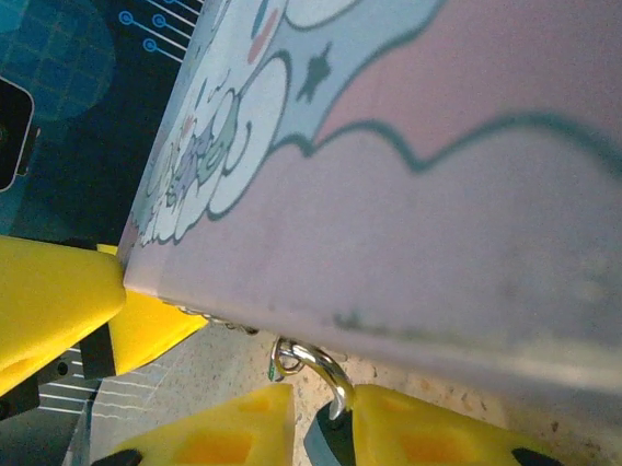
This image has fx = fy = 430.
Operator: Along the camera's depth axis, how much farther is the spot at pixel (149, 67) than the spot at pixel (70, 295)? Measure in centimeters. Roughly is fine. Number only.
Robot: 52
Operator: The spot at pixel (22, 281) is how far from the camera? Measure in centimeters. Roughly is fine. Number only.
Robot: 10
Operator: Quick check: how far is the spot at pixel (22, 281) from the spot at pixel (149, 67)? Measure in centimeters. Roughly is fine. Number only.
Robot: 60
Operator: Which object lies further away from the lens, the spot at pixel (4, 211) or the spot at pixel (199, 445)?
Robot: spot at pixel (4, 211)
